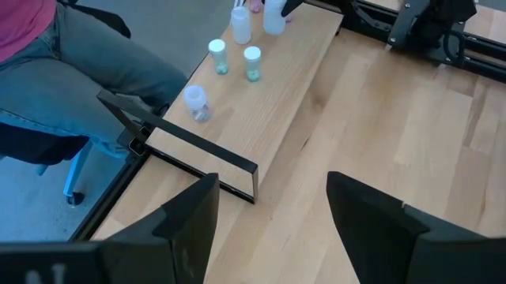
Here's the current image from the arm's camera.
Question: How far away from the viewer does the white bottle at [274, 22] sit? (in inches) Leave out the unit.
Answer: 14.8

Question: Are my fingertips within 5.6 in of the small whitish bottle at [217, 46]? Reply YES or NO.
Answer: NO

Question: From the wrist camera's point of view, how high or low is the white bottle at [274, 22] relative to the gripper's aim? (in inches) Leave out the unit. Positive means down.
Answer: -3.5

